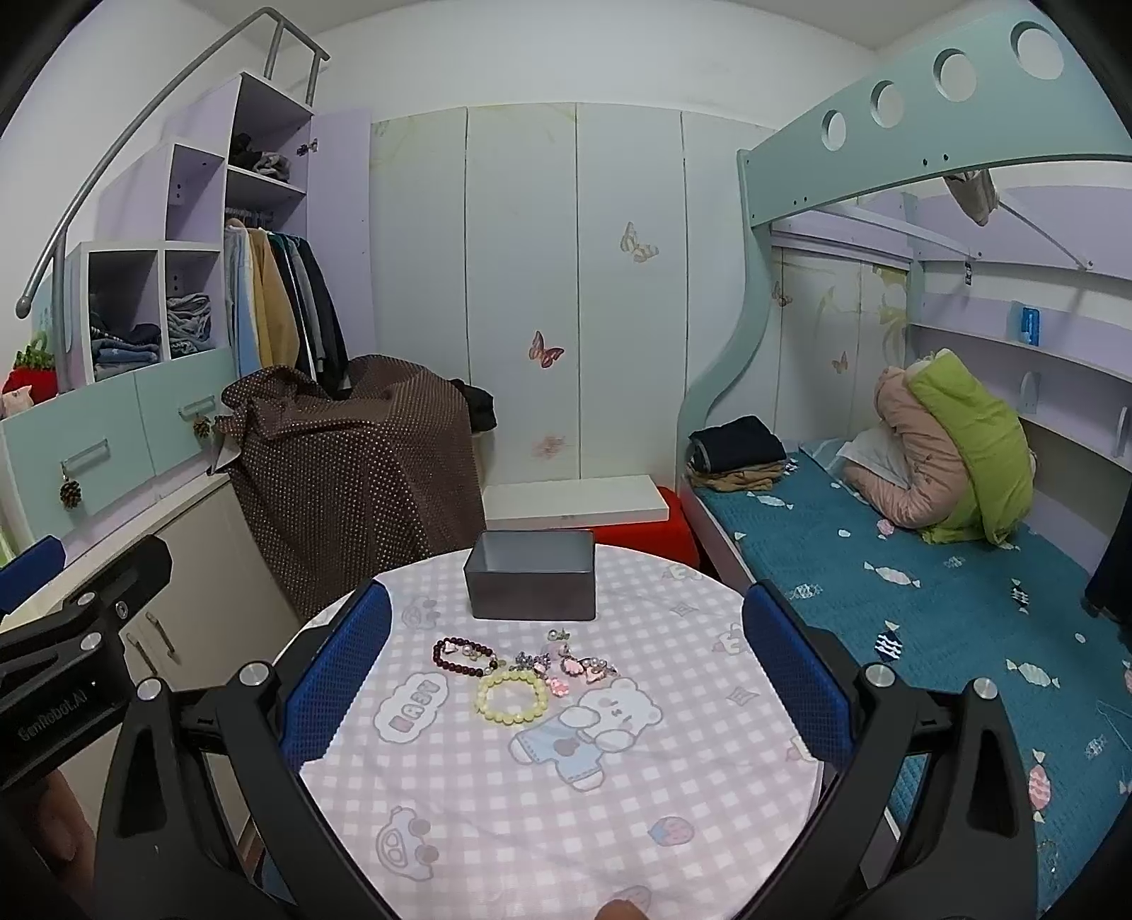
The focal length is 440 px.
<question>For my lab report, what is the width of the grey metal box at (516, 573)?</question>
<answer>The real width of the grey metal box at (516, 573) is roughly 14.1 cm.</answer>
<question>the grey metal box at (516, 573) vs the teal mattress at (787, 535), which is further away</question>
<answer>Between the grey metal box at (516, 573) and the teal mattress at (787, 535), the one lying at greater depth is the teal mattress.</answer>
<question>I'd like the distance from the camera to the red stool at (670, 538).</question>
<answer>Judging by eye, the red stool at (670, 538) is 138.9 cm from the camera.</answer>
<question>At what distance from the camera does the brown dotted cloth at (359, 487) appear?</question>
<answer>In camera coordinates, the brown dotted cloth at (359, 487) has a depth of 86.0 cm.</answer>
